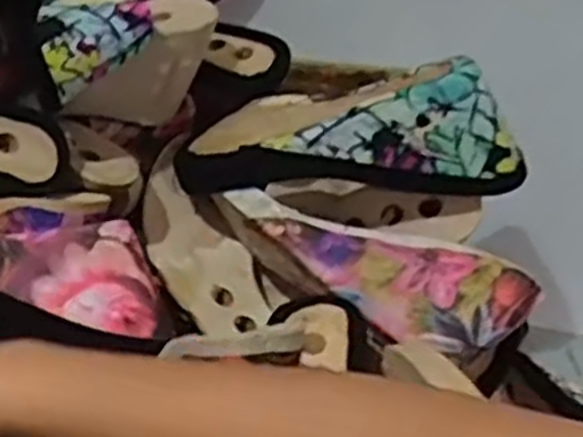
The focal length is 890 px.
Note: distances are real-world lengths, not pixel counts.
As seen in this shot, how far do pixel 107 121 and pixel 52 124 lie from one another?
0.103 m

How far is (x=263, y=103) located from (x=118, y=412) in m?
0.352

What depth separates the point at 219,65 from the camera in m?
0.679

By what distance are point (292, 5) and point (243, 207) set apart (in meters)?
0.244

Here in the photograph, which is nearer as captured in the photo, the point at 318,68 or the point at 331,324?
the point at 331,324

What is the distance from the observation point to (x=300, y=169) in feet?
2.029

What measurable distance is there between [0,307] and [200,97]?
27.2cm

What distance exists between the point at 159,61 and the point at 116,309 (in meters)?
0.207

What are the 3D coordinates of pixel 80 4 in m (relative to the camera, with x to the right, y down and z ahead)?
(-0.137, -0.140, 0.573)

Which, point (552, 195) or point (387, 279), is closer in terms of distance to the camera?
point (387, 279)

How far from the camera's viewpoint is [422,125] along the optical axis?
60.5 cm

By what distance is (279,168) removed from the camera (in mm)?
617

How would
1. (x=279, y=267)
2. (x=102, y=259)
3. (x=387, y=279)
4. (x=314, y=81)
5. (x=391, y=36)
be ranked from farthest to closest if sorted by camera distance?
(x=314, y=81) > (x=391, y=36) > (x=279, y=267) > (x=387, y=279) > (x=102, y=259)

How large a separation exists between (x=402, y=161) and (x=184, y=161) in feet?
0.511

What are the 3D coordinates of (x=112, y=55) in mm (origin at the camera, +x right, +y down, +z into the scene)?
(-114, -105, 564)

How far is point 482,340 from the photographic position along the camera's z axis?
57.5 centimetres

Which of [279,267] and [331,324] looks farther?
[279,267]

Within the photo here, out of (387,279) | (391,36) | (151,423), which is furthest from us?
(391,36)

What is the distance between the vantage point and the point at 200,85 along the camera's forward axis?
68.3cm

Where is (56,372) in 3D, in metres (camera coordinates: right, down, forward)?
(-0.098, 0.065, 0.362)

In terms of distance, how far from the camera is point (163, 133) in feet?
2.332

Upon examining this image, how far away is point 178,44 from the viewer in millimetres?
627

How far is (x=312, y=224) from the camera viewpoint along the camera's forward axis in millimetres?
597
